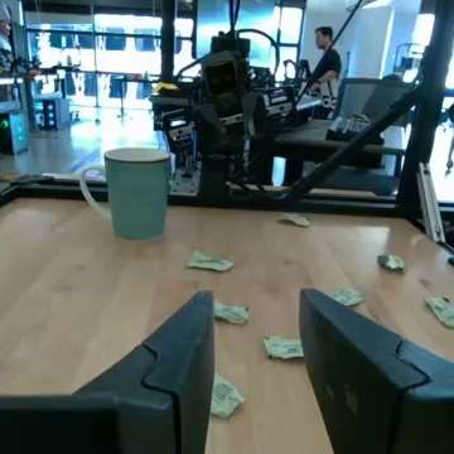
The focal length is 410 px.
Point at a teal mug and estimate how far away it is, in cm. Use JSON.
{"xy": [135, 168], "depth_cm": 56.1}
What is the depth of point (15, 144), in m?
4.565
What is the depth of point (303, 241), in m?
0.629
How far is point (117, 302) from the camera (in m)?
0.437
